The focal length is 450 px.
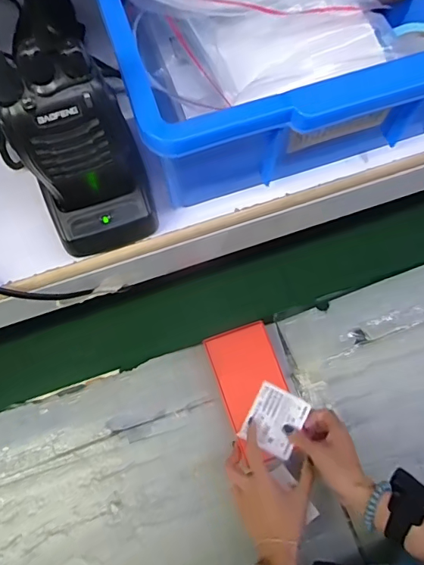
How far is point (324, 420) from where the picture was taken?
1.996 ft

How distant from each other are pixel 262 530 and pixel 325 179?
434 millimetres

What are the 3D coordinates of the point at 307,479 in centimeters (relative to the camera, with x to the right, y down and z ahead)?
(12.1, 25.1, 57.4)

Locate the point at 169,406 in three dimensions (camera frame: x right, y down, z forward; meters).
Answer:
(-0.063, 0.185, 0.672)

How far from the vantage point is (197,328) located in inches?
37.34

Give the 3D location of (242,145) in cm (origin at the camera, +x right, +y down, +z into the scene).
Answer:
(2.0, -9.0, 29.7)

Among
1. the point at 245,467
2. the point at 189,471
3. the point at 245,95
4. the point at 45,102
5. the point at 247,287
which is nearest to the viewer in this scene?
the point at 45,102

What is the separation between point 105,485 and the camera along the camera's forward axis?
640 millimetres

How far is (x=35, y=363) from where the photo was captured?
0.82 m

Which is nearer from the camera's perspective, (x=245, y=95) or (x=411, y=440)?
(x=245, y=95)

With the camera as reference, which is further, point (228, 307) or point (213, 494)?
point (228, 307)

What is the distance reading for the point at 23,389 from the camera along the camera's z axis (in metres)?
0.81

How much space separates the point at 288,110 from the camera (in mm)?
230

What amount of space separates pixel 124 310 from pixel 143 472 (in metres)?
0.35

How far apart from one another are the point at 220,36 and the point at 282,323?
0.50 m

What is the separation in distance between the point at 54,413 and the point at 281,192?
1.673 ft

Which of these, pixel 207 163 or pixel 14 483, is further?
pixel 14 483

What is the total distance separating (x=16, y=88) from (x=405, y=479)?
57.1 centimetres

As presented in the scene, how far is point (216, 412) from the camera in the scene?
26.13 inches

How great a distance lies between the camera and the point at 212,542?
0.61m

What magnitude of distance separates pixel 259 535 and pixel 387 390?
29.4cm

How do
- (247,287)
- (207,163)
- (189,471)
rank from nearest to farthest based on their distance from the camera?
(207,163) → (189,471) → (247,287)

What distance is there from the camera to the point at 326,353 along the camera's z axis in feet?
2.30
